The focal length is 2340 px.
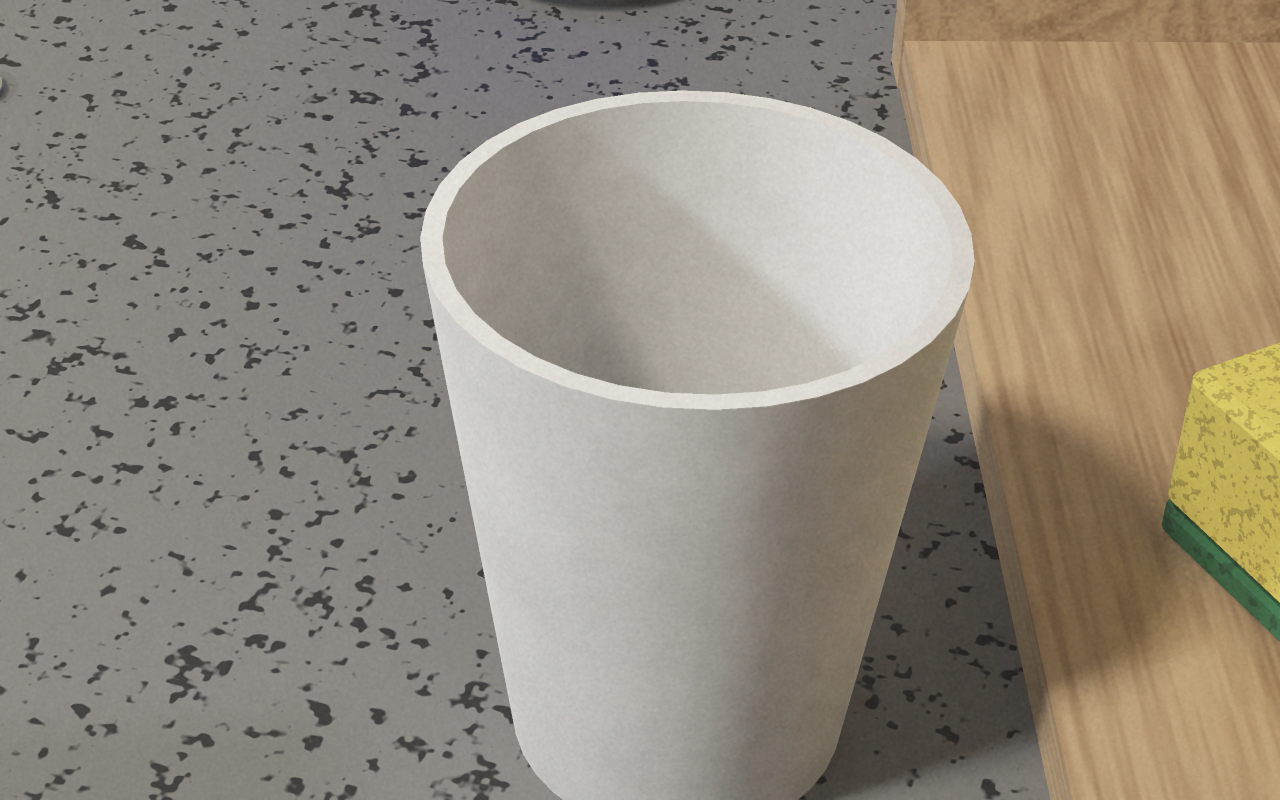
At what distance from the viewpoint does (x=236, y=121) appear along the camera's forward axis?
0.518m

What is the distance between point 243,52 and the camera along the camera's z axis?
0.542m

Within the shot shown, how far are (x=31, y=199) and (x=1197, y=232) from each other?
241mm

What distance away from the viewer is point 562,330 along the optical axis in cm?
36.3

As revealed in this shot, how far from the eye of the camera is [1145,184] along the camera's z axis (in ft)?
1.587

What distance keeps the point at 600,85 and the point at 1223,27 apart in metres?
0.141

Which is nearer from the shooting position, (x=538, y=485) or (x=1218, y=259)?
(x=538, y=485)

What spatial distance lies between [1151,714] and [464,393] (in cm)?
12.5

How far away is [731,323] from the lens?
1.212 feet

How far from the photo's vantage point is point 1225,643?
1.245ft

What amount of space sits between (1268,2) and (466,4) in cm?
18.6

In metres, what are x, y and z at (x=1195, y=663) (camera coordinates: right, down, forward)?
(0.089, 0.042, 0.376)

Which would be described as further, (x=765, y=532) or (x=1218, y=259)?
(x=1218, y=259)

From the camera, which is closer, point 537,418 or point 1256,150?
point 537,418

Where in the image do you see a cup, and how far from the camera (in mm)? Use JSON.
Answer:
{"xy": [684, 511], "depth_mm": 308}

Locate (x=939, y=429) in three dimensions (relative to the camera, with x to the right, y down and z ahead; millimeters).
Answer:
(56, 6, 440)

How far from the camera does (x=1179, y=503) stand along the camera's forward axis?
39.2 centimetres

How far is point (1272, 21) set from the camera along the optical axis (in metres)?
0.527
